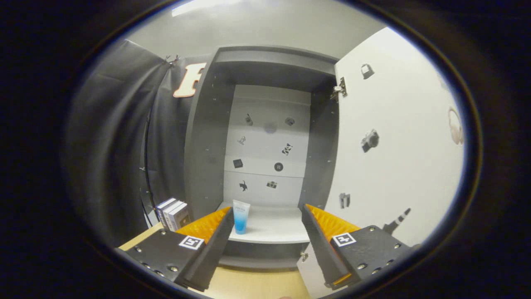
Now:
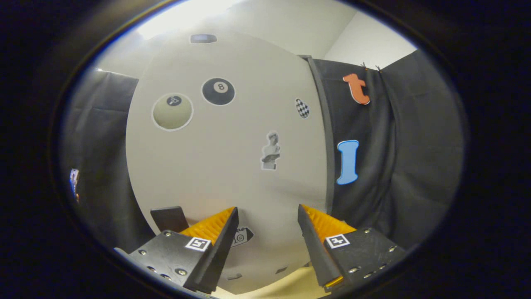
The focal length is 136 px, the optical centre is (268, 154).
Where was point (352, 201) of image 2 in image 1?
hidden
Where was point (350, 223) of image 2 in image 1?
hidden
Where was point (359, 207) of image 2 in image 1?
hidden
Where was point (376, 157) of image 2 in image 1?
hidden
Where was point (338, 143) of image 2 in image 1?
hidden
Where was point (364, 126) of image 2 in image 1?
hidden
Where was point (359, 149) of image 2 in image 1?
hidden
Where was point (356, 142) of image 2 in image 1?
hidden
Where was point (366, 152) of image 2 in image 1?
hidden
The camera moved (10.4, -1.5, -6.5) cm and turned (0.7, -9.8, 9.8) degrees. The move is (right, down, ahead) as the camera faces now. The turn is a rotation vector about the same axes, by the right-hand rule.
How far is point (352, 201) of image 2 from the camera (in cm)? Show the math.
Match in image 1: hidden, so can't triangulate
Depth by eye ≈ 85.7 cm
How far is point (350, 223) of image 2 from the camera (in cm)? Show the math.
Match in image 1: hidden, so can't triangulate
Depth by eye ≈ 88.4 cm
